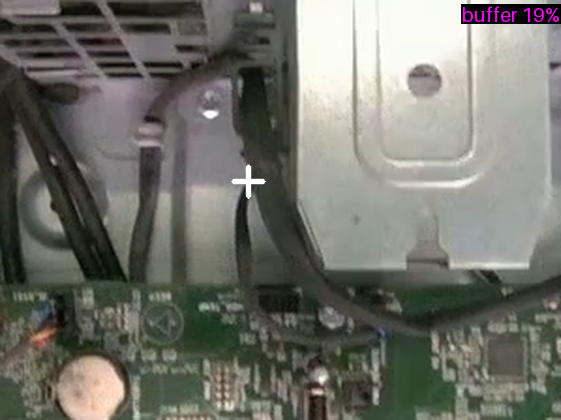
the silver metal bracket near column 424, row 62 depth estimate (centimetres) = 14.3
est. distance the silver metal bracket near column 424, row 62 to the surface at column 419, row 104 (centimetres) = 0.8
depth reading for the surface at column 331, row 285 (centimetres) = 16.5
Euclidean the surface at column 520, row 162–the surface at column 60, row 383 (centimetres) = 14.2
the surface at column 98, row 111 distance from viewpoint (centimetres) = 23.7
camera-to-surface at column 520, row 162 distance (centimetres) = 14.3
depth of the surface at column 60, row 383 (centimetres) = 21.3
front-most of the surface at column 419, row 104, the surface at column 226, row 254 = surface at column 419, row 104
